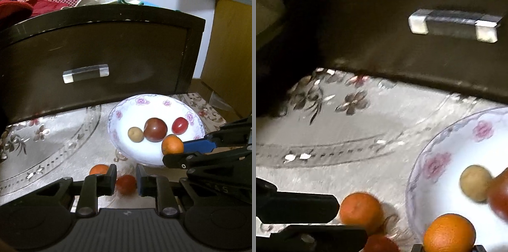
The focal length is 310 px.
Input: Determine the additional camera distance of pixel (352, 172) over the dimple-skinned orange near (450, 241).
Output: The extra depth of pixel (352, 172) over the dimple-skinned orange near (450, 241) is 17.4 centimetres.
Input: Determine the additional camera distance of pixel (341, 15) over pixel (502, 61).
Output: The extra depth of pixel (341, 15) over pixel (502, 61) is 9.3 centimetres.
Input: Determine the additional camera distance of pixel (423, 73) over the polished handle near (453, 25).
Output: The extra depth of pixel (423, 73) over the polished handle near (453, 25) is 8.6 centimetres.
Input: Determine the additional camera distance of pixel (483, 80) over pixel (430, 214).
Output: The extra depth of pixel (483, 80) over pixel (430, 214) is 10.0 centimetres.
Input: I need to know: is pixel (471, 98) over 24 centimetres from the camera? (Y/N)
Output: Y
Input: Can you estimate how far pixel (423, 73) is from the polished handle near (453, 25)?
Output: From the polished handle near (453, 25) to pixel (423, 73) it is 9.3 centimetres.
